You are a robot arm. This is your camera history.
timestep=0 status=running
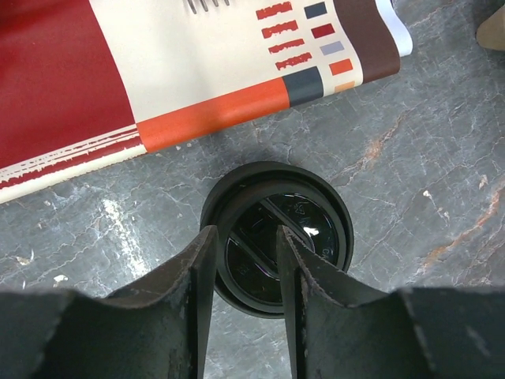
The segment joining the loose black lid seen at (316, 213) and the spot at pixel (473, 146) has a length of 147 millimetres.
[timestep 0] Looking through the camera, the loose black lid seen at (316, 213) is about 180 millimetres away.
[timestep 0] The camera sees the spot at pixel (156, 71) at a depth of 187 millimetres.
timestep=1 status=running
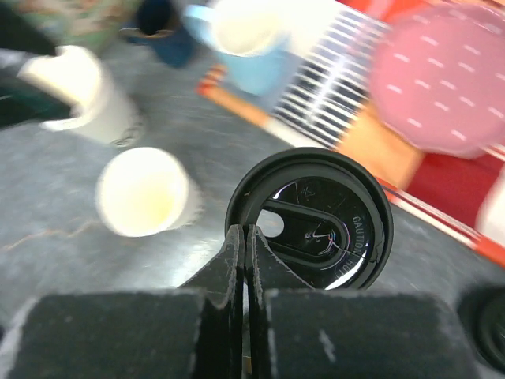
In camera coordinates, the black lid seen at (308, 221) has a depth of 158 millimetres.
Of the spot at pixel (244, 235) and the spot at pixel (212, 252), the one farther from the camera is the spot at pixel (212, 252).
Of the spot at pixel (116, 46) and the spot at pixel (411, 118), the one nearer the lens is the spot at pixel (411, 118).
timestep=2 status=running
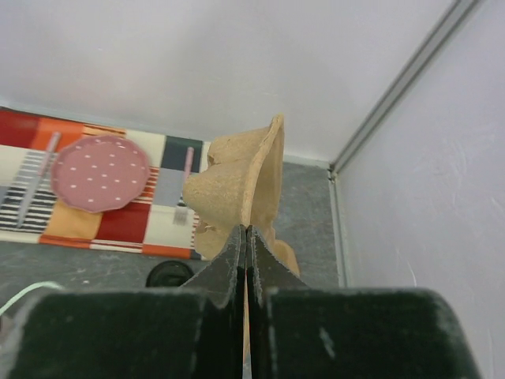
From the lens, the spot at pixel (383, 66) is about 602 millimetres away.
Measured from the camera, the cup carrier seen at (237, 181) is 154 millimetres away.
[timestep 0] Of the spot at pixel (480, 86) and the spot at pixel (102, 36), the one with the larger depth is the spot at pixel (480, 86).
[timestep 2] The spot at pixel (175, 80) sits 646 millimetres from the camera.
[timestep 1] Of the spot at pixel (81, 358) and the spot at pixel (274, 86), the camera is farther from the spot at pixel (274, 86).
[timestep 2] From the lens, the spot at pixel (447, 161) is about 479 millimetres away.
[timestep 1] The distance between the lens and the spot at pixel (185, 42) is 404 millimetres.
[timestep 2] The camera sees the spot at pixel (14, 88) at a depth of 677 millimetres.
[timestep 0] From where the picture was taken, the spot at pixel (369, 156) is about 220 millimetres away.
